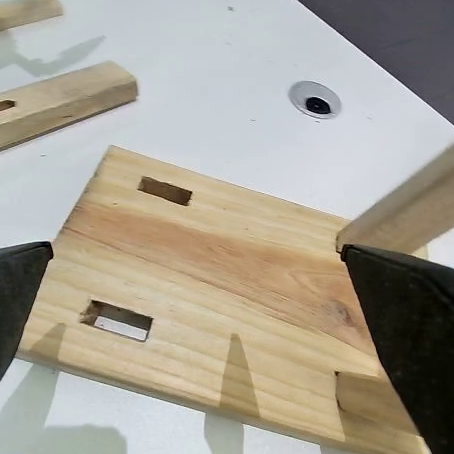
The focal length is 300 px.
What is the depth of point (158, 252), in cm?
18.9
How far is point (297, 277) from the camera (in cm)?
19.6
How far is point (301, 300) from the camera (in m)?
0.19
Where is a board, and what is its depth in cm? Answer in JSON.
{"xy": [230, 274], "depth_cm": 18.9}
